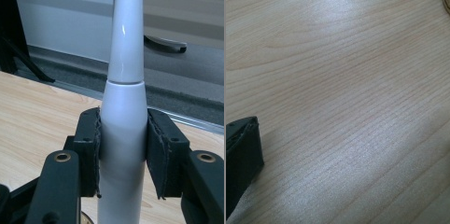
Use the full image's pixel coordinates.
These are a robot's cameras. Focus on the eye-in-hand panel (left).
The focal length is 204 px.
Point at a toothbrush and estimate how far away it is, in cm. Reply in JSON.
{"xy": [123, 116], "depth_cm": 8.7}
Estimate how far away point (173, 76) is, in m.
1.476
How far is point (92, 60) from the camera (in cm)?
153.5
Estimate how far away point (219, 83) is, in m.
1.419
